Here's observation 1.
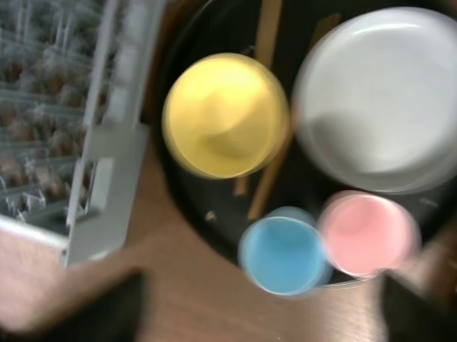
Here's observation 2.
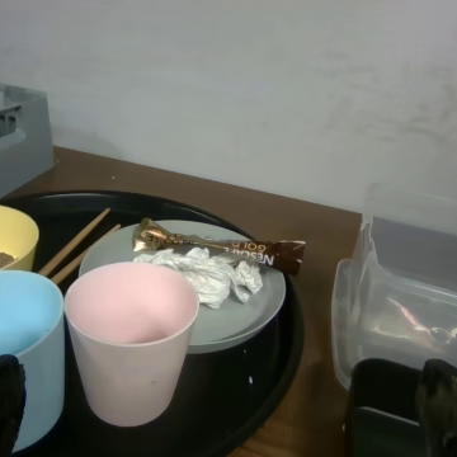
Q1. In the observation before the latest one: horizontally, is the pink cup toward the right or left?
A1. Right

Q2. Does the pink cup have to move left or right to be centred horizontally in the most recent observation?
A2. Right

